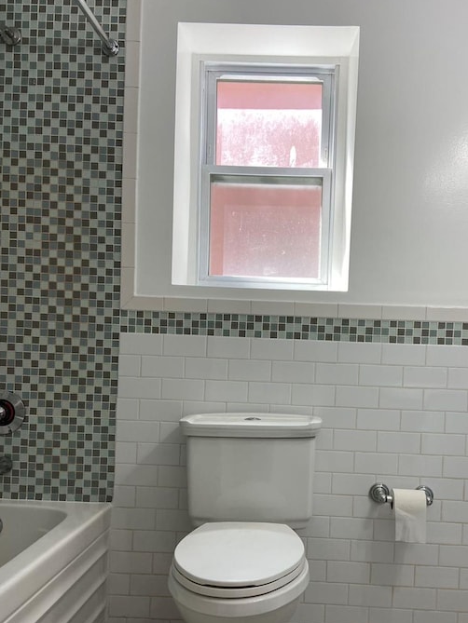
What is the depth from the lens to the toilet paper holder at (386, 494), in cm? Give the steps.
Edges: (368, 495), (434, 498)
Real span across the view ≈ 24.5 cm
Span in pixels = sqrt((434 - 368)^2 + (498 - 495)^2) = 66 px
Focal length ≈ 560 px
Distance from the camera = focal length * real span / span in pixels = 560 * 24.5 / 66 = 207.9 cm
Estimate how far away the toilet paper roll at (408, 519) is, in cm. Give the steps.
Edges: (409, 489), (409, 543)
Real span across the view ≈ 19.3 cm
Span in pixels = 543 - 489 = 54 px
Distance from the camera = focal length * real span / span in pixels = 560 * 19.3 / 54 = 200.1 cm
